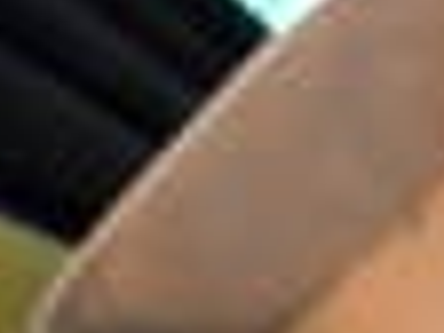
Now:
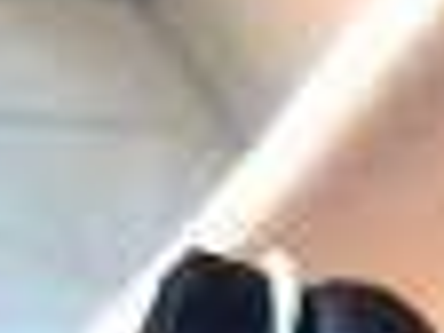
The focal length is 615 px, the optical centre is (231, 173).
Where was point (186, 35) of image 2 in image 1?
out of view
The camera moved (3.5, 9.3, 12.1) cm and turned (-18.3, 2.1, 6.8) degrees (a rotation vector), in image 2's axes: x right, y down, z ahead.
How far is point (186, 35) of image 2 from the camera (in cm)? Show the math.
In image 1: out of view, so can't triangulate
Depth by eye ≈ 29.0 cm
